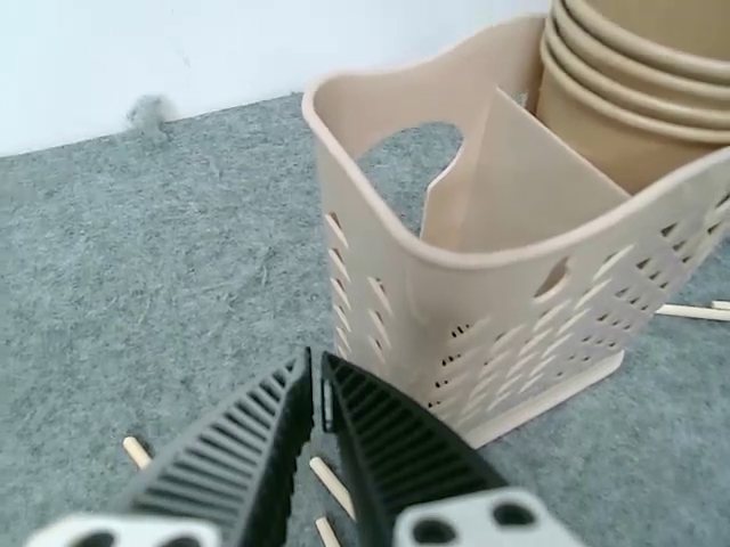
Q: What is the true 3D distance from the spot at (72,408) to the spot at (366,284)?
A: 33.7 cm
B: 18.4 cm
C: 10.0 cm
D: 5.5 cm
A: B
Q: Check the photo: how much farther is the spot at (72,408) than the spot at (710,54)?
A: 4.2 cm
B: 7.4 cm
C: 12.9 cm
A: C
Q: how far away is the spot at (366,284) from the camera in this shot
A: 10.0 cm
B: 19.8 cm
C: 7.1 cm
D: 14.1 cm
A: D
Q: I'm trying to tell which is farther from the camera, the spot at (48,156) or the spot at (672,54).
A: the spot at (672,54)
B: the spot at (48,156)
A: B
Q: Which would the camera see as farther away: the spot at (397,82) or the spot at (562,422)?
A: the spot at (397,82)
B: the spot at (562,422)
A: B
Q: how far is the spot at (672,54) from the spot at (562,422) in real life
A: 16.6 cm
B: 9.0 cm
A: A
Q: Estimate the distance that separates the spot at (397,82) and the spot at (710,54).
A: 7.6 cm
B: 4.9 cm
A: A
